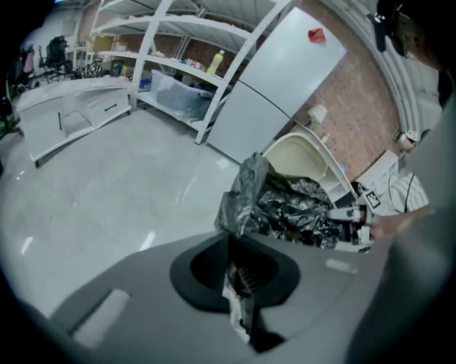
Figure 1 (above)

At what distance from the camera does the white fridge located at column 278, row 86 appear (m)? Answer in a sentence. The white fridge located at column 278, row 86 lies at roughly 0.614 meters from the camera.
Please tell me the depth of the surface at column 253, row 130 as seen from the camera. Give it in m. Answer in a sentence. From where the picture was taken, the surface at column 253, row 130 is about 0.887 meters away.
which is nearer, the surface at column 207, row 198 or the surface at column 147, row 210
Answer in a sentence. In the comparison between the surface at column 207, row 198 and the surface at column 147, row 210, the closer to the camera is the surface at column 147, row 210.
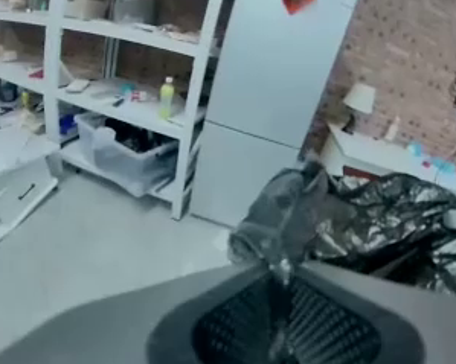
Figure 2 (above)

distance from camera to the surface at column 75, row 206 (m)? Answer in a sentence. The camera is separated from the surface at column 75, row 206 by 1.392 meters.
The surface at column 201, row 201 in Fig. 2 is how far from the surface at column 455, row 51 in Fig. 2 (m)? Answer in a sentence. The segment joining the surface at column 455, row 51 in Fig. 2 and the surface at column 201, row 201 in Fig. 2 has a length of 2.286 meters.
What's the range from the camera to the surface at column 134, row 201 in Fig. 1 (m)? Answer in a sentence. The z-distance from the camera to the surface at column 134, row 201 in Fig. 1 is 0.486 meters.
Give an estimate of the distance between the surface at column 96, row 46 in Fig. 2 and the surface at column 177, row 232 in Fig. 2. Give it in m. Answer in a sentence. Taking depth into account, the surface at column 96, row 46 in Fig. 2 and the surface at column 177, row 232 in Fig. 2 are 1.603 meters apart.
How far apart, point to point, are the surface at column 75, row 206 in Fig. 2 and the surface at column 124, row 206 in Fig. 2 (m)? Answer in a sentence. Taking depth into account, the surface at column 75, row 206 in Fig. 2 and the surface at column 124, row 206 in Fig. 2 are 0.311 meters apart.
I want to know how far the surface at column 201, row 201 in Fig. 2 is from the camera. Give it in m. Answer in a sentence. Measured from the camera, the surface at column 201, row 201 in Fig. 2 is 1.452 meters away.
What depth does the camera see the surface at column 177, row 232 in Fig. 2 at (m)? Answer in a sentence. The surface at column 177, row 232 in Fig. 2 has a depth from the camera of 1.425 meters.
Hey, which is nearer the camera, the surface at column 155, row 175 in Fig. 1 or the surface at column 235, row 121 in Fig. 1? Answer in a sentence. Of the surface at column 155, row 175 in Fig. 1 and the surface at column 235, row 121 in Fig. 1, nearest the camera position is the surface at column 155, row 175 in Fig. 1.
